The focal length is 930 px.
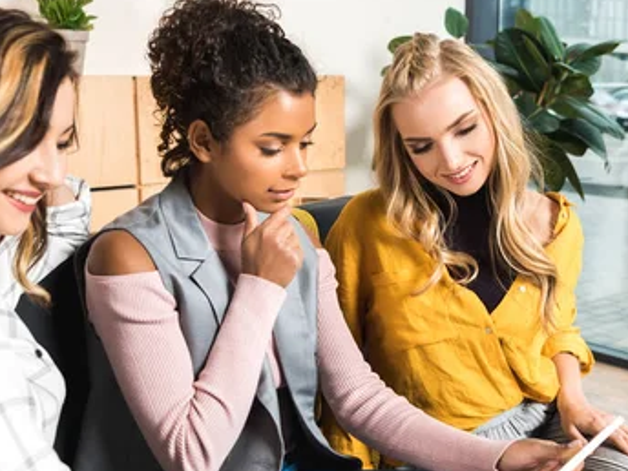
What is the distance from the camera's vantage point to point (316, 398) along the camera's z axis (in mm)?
1476

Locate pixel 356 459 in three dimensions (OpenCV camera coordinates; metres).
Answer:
(0.06, 0.33, 1.35)

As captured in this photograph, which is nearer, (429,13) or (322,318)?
(322,318)

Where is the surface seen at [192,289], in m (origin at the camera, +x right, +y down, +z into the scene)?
(-0.16, 0.07, 1.20)

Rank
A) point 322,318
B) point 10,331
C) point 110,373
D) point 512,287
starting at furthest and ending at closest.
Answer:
point 512,287 → point 322,318 → point 110,373 → point 10,331

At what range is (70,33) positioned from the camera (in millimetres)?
2551

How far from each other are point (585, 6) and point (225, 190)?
8.86ft

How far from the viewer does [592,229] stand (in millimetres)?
3661

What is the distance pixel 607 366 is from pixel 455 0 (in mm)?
1598

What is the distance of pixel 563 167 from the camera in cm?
310

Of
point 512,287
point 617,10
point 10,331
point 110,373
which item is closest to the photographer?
point 10,331

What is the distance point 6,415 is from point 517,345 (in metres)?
1.04

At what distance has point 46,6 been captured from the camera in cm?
260

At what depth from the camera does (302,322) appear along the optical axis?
4.34 ft

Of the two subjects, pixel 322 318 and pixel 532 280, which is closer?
pixel 322 318

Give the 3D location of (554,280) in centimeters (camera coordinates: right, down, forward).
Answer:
(44, 8, 167)

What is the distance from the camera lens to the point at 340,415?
4.62 feet

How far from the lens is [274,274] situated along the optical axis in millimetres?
1184

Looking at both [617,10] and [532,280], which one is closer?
[532,280]

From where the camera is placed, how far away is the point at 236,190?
1.25 meters

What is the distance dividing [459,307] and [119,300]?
2.30 ft

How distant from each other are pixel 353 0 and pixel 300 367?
244 cm

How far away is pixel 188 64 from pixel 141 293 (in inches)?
12.7
